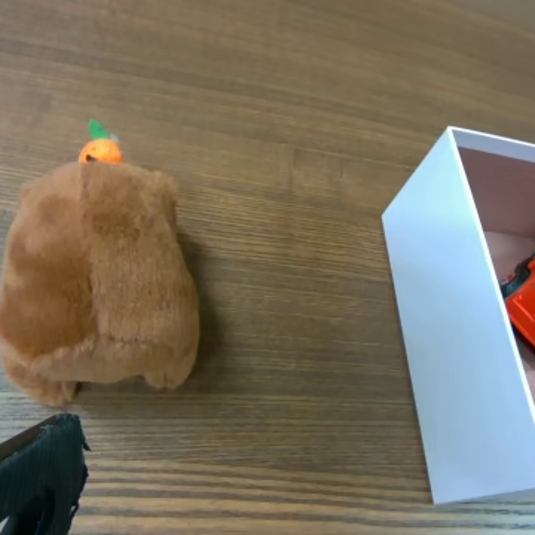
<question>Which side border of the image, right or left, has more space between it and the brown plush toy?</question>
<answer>right</answer>
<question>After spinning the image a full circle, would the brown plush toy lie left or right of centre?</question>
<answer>left</answer>
